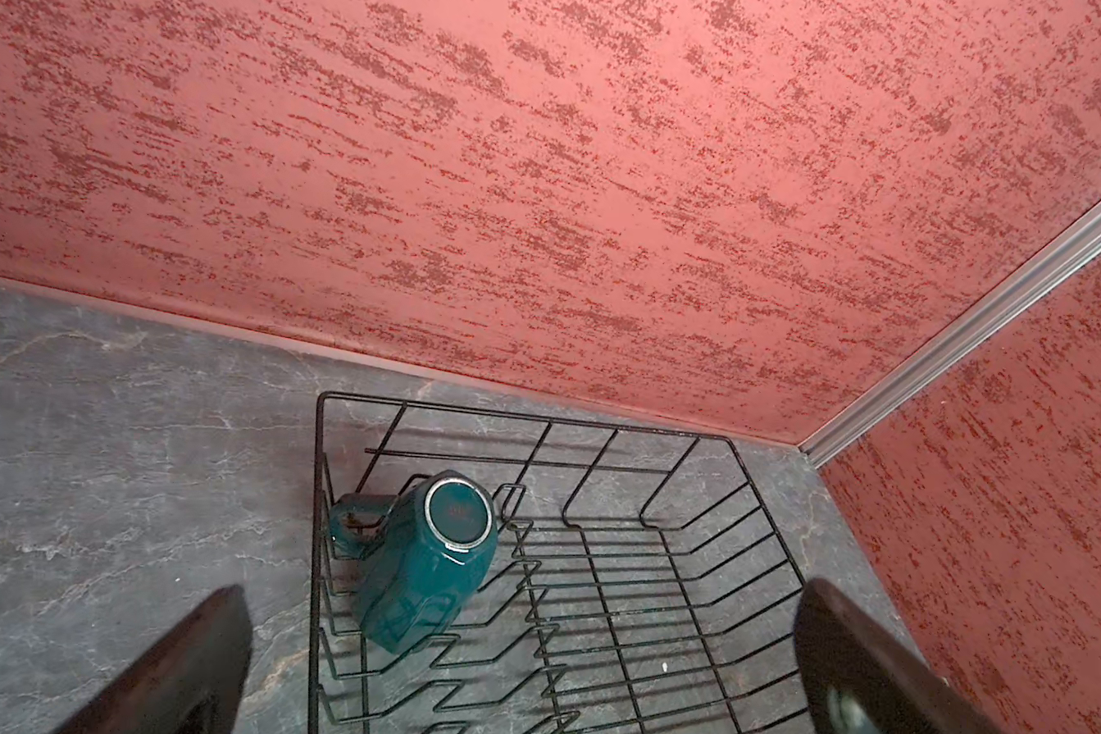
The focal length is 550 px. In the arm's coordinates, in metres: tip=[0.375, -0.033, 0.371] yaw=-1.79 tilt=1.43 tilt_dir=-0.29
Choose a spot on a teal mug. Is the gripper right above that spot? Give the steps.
Teal mug: at (429, 560)
Where the gripper would land: below the picture
Offset right in the picture ≈ 0.056 m
Offset up in the picture ≈ 0.140 m
Picture right, in the arm's axes = (cos(yaw), sin(yaw)) = (cos(-1.79), sin(-1.79)) = (-0.217, -0.976)
Picture up, in the arm's axes = (-sin(yaw), cos(yaw)) = (0.976, -0.217)
Move = offset right * picture right + offset up * picture up = 0.056 * (-0.217, -0.976) + 0.140 * (0.976, -0.217) = (0.124, -0.085) m
Target = tip + move = (0.375, -0.033) + (0.124, -0.085) = (0.499, -0.118) m
Distance to move = sqrt(0.124^2 + (-0.085)^2) = 0.150 m
Lined up (within 0.02 m)? 0.150 >= 0.02, so no
